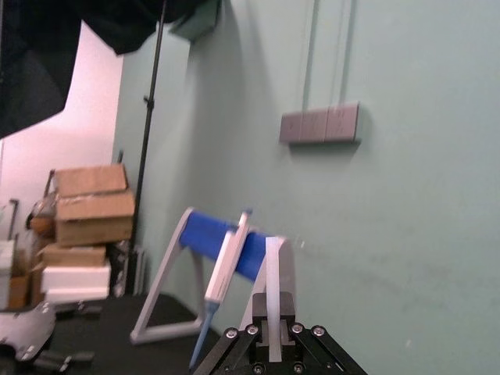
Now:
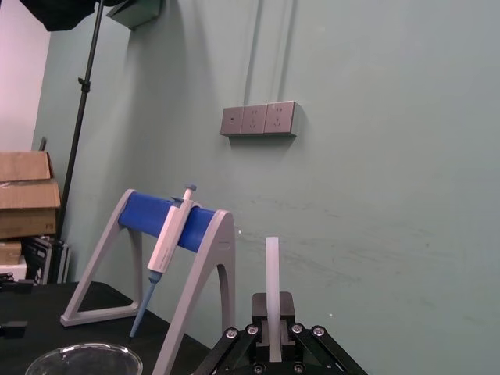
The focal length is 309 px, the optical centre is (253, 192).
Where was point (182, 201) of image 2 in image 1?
[238, 227]
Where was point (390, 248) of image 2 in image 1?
[482, 271]
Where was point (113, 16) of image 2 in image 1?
[174, 31]
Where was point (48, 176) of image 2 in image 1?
[124, 187]
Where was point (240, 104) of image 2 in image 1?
[299, 108]
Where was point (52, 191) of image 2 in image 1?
[128, 200]
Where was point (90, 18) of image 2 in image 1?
[153, 36]
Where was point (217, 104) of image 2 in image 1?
[275, 111]
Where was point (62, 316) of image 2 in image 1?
[131, 334]
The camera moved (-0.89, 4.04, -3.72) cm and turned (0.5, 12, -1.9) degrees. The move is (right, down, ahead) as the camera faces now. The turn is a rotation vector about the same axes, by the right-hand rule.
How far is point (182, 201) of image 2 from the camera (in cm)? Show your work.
Same point in image 1: (238, 227)
Lens distortion: small
Corrected for the turn = (238, 227) rotated by (-0.5, -12, 1.9) degrees = (170, 229)
Disparity in y = 229 - 201 = 28 px
Pixels from centre = 229 - 192 = 37 px
Depth = (focal length × move down - pixels from centre × move ahead) / disparity = (309 × 4.04 - 37 × (-3.72)) / 28 = (1248.36 - (-137.64)) / 28 = 1386 / 28 = 49.5 cm
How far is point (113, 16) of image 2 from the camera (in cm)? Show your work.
Same point in image 1: (174, 31)
Lens distortion: small
Corrected for the turn = (174, 31) rotated by (-0.5, -12, 1.9) degrees = (107, 18)
Disparity in x = 107 - 113 = -6 px, too small to triangulate
Depth ≈ 147.8 cm
